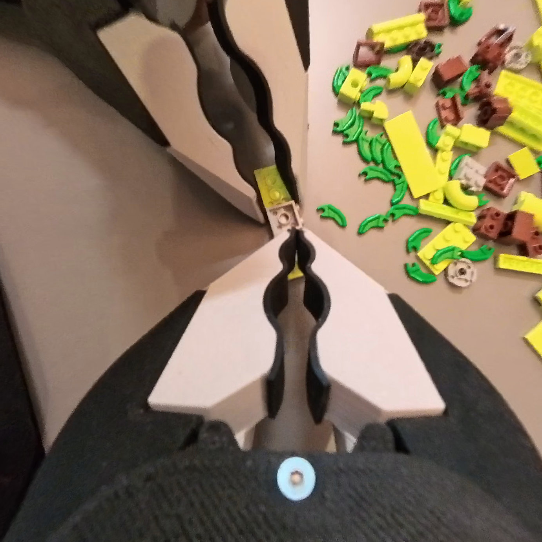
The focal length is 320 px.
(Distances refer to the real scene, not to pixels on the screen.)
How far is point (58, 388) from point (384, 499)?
18.6 centimetres

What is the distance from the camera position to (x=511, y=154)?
173 millimetres

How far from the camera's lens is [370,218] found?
17.5 cm

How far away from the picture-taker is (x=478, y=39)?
182 millimetres

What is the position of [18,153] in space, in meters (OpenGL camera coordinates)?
(-0.141, 0.067, -0.190)

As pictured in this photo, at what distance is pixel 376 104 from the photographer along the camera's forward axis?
0.174m

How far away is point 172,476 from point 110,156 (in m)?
0.183

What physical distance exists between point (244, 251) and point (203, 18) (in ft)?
0.398

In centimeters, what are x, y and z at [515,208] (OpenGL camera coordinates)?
(14.2, 3.6, -16.9)

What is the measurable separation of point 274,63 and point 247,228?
0.083 m

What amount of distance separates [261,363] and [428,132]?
17.5 centimetres

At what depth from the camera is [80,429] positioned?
0.065 metres

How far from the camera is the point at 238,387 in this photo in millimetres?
69

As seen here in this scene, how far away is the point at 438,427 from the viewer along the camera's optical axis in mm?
59

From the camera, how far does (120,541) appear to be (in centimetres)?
4.7

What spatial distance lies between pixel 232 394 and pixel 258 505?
0.022m

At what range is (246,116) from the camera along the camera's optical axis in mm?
186

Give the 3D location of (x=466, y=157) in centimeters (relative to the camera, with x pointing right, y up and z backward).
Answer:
(11.4, 6.6, -17.1)
